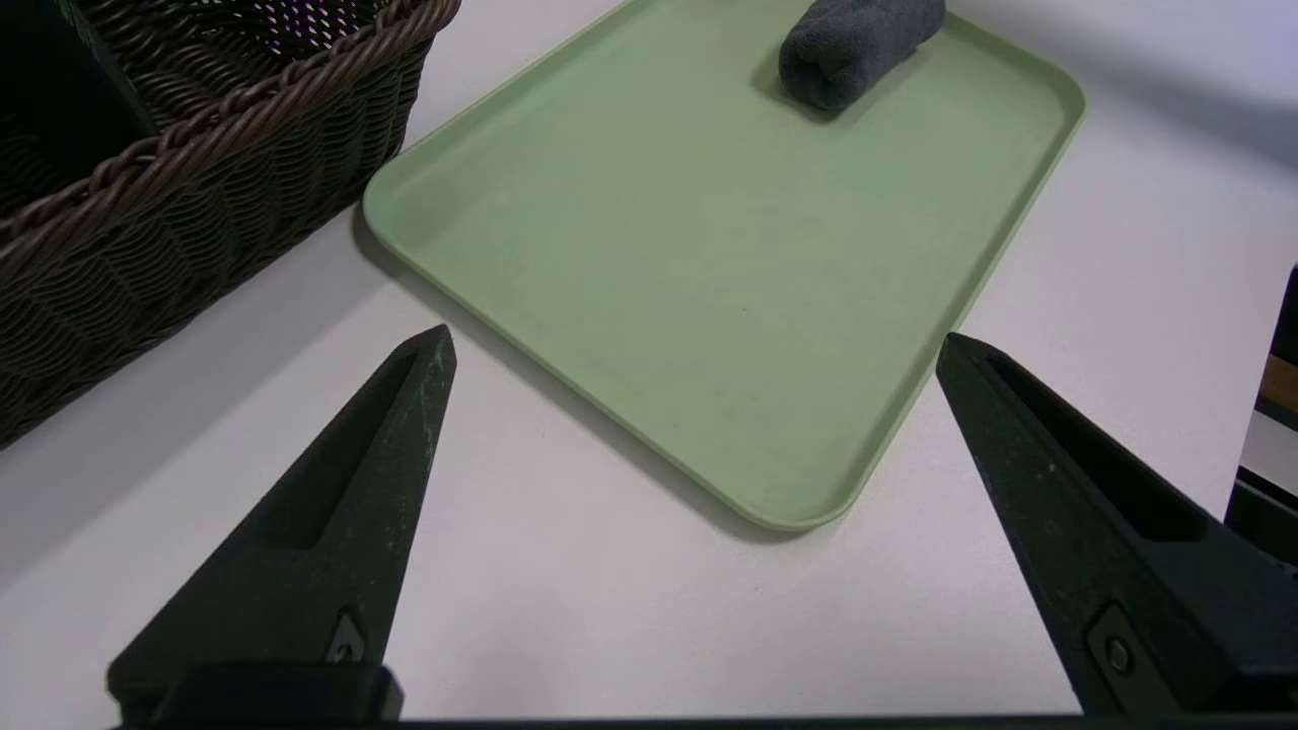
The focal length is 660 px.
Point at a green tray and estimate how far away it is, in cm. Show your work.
Position in the image: (727, 249)
Endpoints: (528, 70), (956, 325)
Size in pixels = sqrt((956 - 528)**2 + (325 - 70)**2) = 498 px
Physical size ~ 27.2 cm
Depth = focal length * physical size / size in pixels = 660 * 27.2 / 498 = 36.0 cm
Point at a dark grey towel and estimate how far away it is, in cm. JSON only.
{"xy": [854, 37], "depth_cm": 35.6}
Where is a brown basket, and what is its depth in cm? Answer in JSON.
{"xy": [277, 79], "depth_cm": 22.3}
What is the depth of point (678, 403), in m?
0.287
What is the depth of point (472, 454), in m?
0.269
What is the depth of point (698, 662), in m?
0.238
